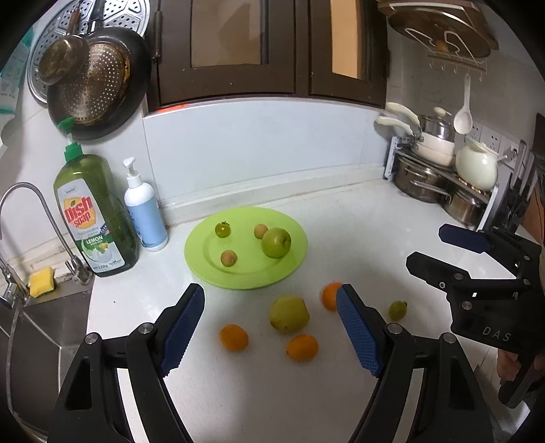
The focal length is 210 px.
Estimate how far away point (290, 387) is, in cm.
19.1
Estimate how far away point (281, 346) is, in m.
0.237
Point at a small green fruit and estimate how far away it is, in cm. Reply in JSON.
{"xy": [398, 309], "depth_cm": 24.4}
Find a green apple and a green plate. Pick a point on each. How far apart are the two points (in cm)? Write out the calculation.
Green apple: pixel (276, 242), depth ≈ 33.4 cm
Green plate: pixel (292, 258), depth ≈ 34.3 cm
Offset across the image ≈ 4.0 cm
Depth offset = 34.3 − 33.4 = 0.9 cm
Total distance = √(offset across the image² + depth offset²) = √(4.0² + 0.9²) = 4.1 cm
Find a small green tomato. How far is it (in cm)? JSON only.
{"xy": [222, 229], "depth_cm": 39.3}
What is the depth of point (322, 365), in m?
0.213
